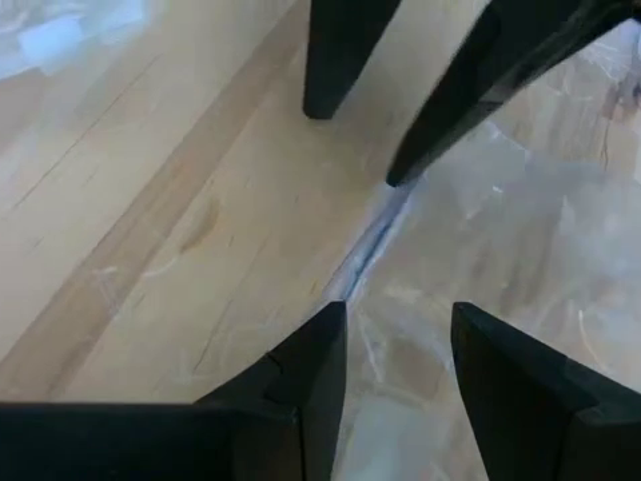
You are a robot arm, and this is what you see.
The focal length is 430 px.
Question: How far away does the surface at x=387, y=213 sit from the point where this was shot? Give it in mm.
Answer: 137

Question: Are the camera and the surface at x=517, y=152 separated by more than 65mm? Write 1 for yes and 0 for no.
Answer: 1

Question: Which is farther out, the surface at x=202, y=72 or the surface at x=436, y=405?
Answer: surface at x=202, y=72

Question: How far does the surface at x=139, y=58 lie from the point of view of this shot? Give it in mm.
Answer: 141

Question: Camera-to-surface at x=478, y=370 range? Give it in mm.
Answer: 79

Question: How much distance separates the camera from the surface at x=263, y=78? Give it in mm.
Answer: 146

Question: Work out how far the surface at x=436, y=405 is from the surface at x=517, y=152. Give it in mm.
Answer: 94

